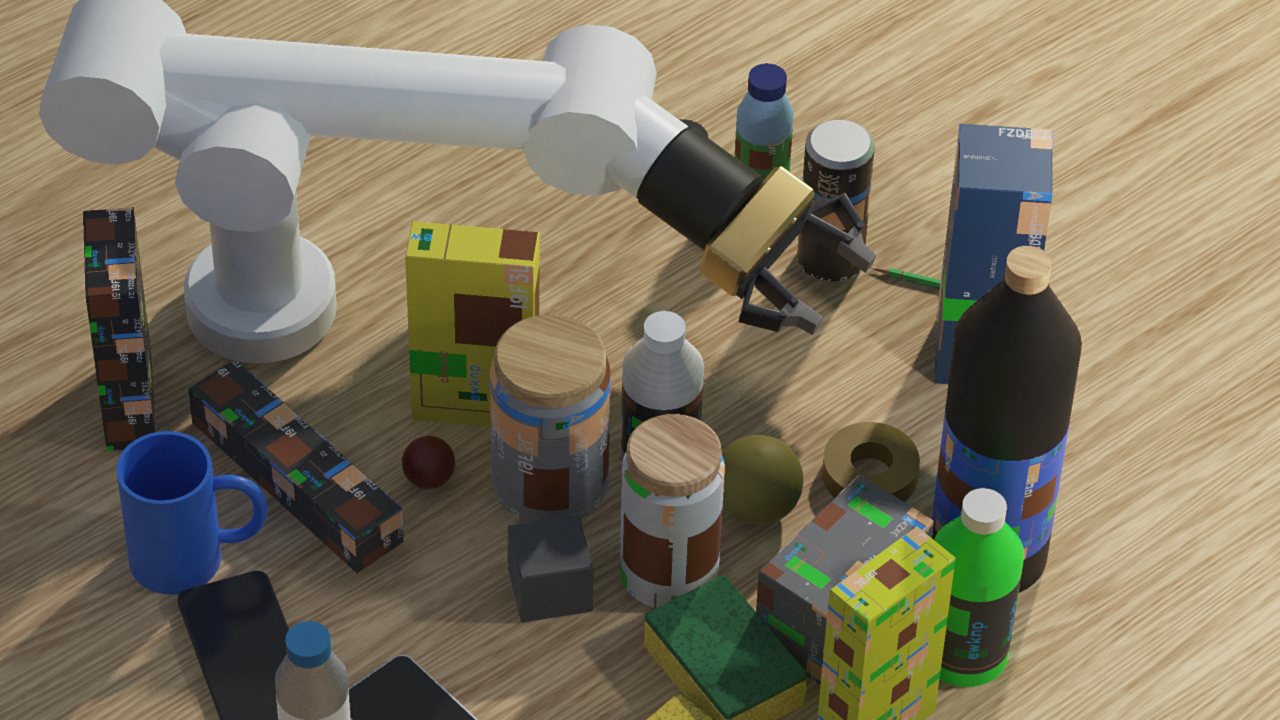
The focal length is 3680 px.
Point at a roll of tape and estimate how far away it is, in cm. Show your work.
Position in the image: (873, 447)
Endpoints: (823, 458), (919, 463)
Size in the image = sqrt((919 - 823)^2 + (463 - 458)^2) = 96 px
Real size ≈ 7.2 cm
Depth = focal length * real size / size in the image = 3680 * 7.2 / 96 = 276.0 cm
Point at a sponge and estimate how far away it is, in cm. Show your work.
Position in the image: (724, 655)
Endpoints: (683, 694), (766, 624)
Size in the image = sqrt((766 - 683)^2 + (694 - 624)^2) = 109 px
Real size ≈ 7.8 cm
Depth = focal length * real size / size in the image = 3680 * 7.8 / 109 = 263.3 cm
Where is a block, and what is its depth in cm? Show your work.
Position in the image: (550, 568)
Endpoints: (542, 520), (558, 616)
Size in the image = sqrt((558 - 542)^2 + (616 - 520)^2) = 97 px
Real size ≈ 7.1 cm
Depth = focal length * real size / size in the image = 3680 * 7.1 / 97 = 269.4 cm
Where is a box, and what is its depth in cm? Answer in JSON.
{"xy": [888, 634], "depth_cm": 247.5}
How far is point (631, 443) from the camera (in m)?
2.582
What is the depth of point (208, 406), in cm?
273.4
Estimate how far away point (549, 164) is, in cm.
277.5
